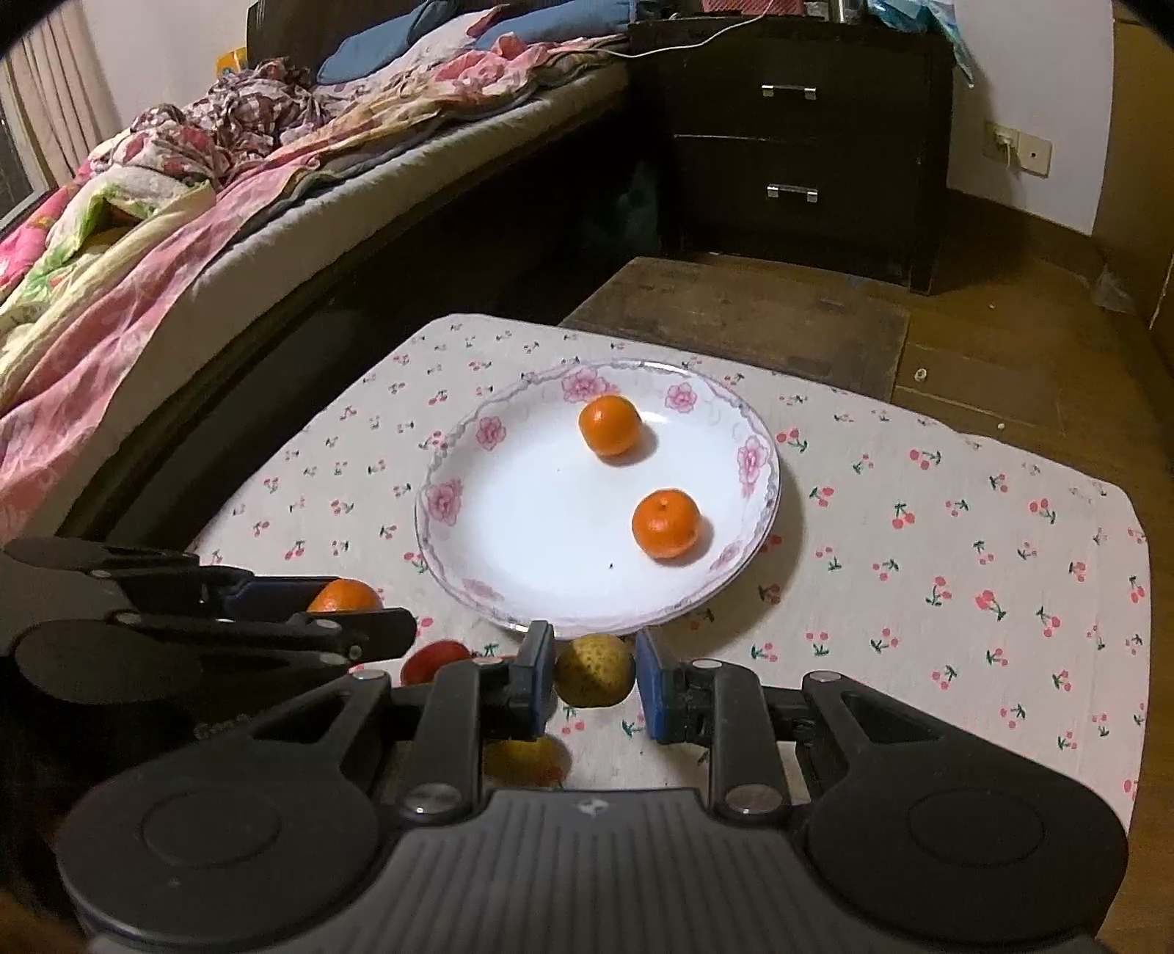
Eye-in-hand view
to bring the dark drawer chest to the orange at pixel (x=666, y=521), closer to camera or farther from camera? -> closer
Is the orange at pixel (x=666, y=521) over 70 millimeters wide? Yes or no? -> no
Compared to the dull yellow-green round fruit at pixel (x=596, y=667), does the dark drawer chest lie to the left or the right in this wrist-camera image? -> right
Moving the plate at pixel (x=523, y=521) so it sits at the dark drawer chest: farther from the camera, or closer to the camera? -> farther
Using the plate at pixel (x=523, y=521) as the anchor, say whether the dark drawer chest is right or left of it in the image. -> right
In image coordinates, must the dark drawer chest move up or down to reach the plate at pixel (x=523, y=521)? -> down
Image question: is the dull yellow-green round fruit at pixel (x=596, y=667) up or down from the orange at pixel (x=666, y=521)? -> down
